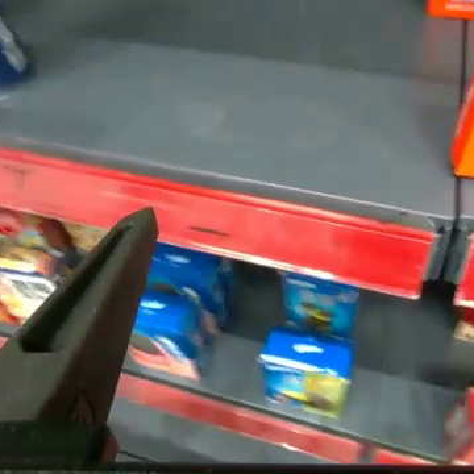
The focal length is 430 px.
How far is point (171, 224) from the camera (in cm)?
26.6
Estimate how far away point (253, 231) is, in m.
0.25
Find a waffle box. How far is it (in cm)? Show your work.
Pixel: (306, 360)
Edge pixels: (261, 363), (349, 380)
Apparent span = √((349 − 261)² + (380 − 363)²) = 90 px
Real span ≈ 9.9 cm
Depth = focal length × real span / apparent span = 430 × 9.9 / 90 = 47.3 cm
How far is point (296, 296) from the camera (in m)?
0.56
